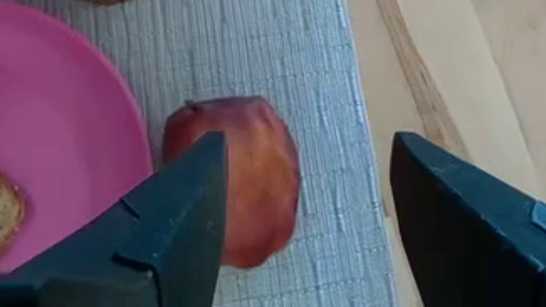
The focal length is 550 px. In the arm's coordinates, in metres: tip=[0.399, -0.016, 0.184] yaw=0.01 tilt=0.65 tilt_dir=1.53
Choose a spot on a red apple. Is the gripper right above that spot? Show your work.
Red apple: at (242, 173)
Where the gripper would land: (284, 203)
Gap right in the picture ≈ -0.018 m
Gap up in the picture ≈ 0.011 m
Picture right, in the arm's axes = (cos(yaw), sin(yaw)) = (cos(0.01), sin(0.01)) = (1.000, 0.010)
Picture up, in the arm's axes = (-sin(yaw), cos(yaw)) = (-0.010, 1.000)
Move = gap right × picture right + gap up × picture up = -0.018 × (1.000, 0.010) + 0.011 × (-0.010, 1.000) = (-0.018, 0.011) m
Target = tip + move = (0.399, -0.016) + (-0.018, 0.011) = (0.381, -0.005) m
Length of the move = √((-0.018)² + 0.011²) = 0.021 m
Lined up (within 0.02 m)? 0.021 ≥ 0.02, so no
